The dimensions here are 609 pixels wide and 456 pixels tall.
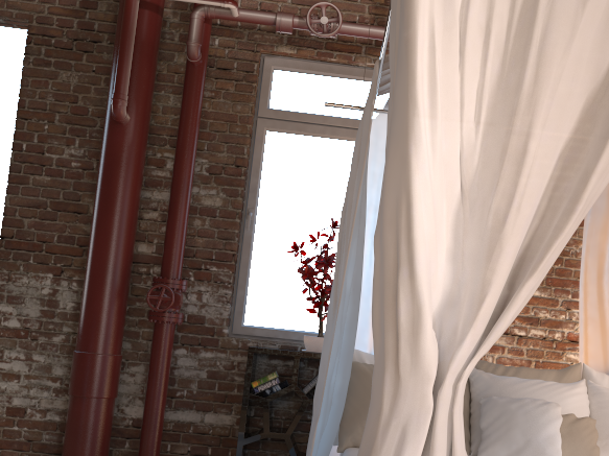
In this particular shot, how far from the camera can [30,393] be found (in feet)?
18.8

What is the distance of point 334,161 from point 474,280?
12.2ft

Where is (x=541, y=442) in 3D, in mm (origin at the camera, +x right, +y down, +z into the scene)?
(1029, 933, 3867)

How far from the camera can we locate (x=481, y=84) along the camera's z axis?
2333 millimetres

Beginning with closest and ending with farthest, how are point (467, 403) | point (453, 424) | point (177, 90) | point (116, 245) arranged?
point (453, 424), point (467, 403), point (116, 245), point (177, 90)

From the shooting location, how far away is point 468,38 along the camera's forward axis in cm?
231

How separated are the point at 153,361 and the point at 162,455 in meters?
0.63

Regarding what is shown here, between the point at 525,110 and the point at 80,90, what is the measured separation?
4162mm

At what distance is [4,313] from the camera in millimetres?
5789

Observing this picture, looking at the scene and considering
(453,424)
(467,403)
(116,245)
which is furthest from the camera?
(116,245)

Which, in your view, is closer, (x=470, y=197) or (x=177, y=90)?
(x=470, y=197)

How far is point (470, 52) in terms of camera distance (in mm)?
2318

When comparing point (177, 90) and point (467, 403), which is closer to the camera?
point (467, 403)

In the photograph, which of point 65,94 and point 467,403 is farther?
point 65,94

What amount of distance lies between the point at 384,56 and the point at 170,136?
8.04 feet

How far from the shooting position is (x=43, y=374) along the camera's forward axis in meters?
5.74

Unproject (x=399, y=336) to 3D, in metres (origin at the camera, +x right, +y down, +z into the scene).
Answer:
(0.23, 0.26, 2.23)

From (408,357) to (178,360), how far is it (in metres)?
3.70

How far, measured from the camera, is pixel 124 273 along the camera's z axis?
18.2 ft

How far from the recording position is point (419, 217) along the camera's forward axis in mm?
2213

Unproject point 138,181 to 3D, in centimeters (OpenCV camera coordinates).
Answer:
(-97, -27, 562)

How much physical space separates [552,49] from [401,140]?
0.44 m

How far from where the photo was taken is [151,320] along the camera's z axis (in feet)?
18.1
